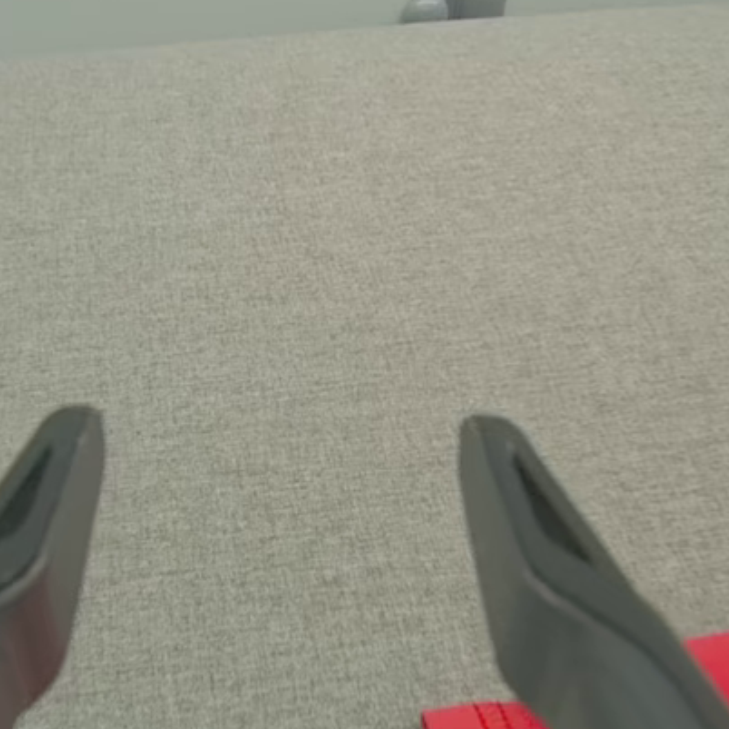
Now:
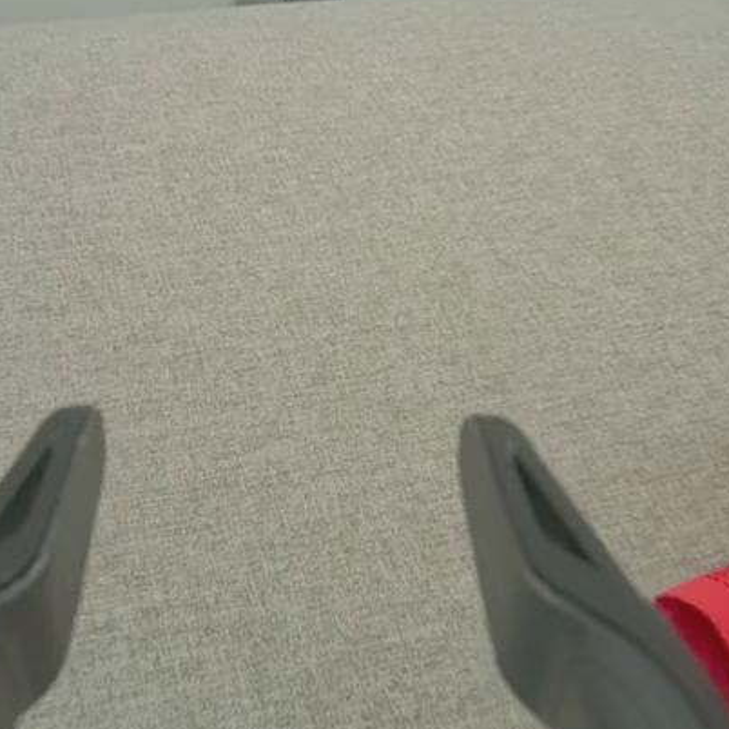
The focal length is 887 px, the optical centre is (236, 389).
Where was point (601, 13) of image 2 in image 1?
out of view
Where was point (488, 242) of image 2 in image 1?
[686, 249]
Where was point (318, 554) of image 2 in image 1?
hidden
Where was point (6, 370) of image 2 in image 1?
[234, 351]
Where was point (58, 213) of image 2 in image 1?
[274, 212]
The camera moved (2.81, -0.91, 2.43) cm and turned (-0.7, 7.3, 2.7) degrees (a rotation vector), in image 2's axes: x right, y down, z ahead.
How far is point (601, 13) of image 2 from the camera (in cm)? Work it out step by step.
Same point in image 1: out of view, so can't triangulate
Depth ~ 39.6 cm
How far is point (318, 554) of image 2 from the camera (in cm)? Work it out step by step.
Same point in image 1: hidden, so can't triangulate
Depth ~ 21.5 cm
